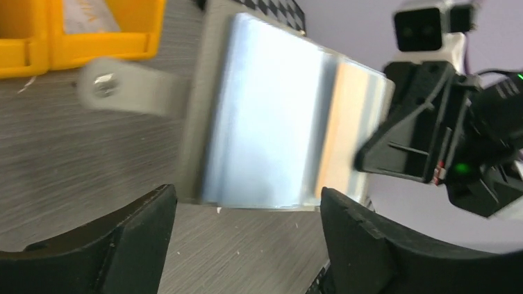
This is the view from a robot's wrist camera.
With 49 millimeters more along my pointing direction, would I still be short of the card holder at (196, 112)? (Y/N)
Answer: N
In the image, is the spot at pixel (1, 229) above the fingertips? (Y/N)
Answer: N.
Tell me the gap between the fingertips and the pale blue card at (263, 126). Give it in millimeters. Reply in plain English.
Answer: The Euclidean distance from the gripper fingertips to the pale blue card at (263, 126) is 36 millimeters.
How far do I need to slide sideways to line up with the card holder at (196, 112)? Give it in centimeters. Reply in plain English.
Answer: To be in line with the card holder at (196, 112), the fingertips should slide 2.3 centimeters to the left.
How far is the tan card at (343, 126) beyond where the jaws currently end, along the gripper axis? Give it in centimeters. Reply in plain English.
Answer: The forward distance from the fingertips along the approach axis to the tan card at (343, 126) is 5.8 centimeters.
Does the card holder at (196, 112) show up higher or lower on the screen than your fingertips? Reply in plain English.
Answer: In the image, the card holder at (196, 112) appears higher than the fingertips.
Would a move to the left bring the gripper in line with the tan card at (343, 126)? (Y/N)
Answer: N
